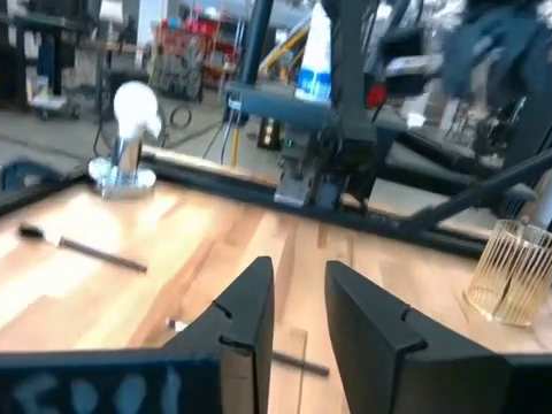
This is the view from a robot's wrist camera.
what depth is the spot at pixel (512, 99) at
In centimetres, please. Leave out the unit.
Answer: 27.4
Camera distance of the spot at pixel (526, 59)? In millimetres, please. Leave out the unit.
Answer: 269
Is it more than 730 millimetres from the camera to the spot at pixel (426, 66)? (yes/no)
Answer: no
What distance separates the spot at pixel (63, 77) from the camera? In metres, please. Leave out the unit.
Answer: 3.840
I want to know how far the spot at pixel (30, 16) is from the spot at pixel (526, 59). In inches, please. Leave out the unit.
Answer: 170.2
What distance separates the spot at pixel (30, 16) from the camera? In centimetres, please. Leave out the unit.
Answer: 340.6
